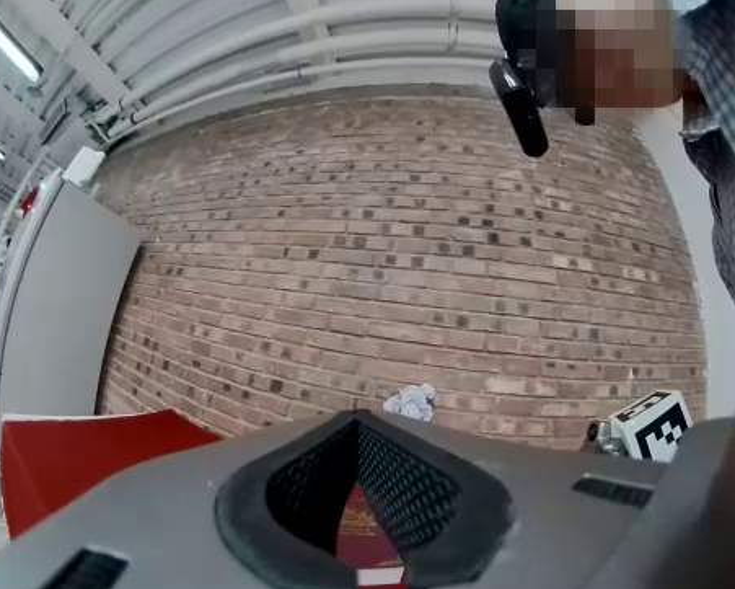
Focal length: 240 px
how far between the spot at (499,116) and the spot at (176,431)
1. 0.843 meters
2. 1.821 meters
2
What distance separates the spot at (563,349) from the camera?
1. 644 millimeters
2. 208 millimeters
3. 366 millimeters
1
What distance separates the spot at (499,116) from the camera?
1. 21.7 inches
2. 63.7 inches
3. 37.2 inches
3
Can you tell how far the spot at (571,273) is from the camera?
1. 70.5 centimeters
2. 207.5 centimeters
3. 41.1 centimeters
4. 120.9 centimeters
1
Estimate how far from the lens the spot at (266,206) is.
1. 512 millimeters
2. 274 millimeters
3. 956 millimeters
3
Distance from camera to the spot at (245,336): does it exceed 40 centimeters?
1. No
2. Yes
2
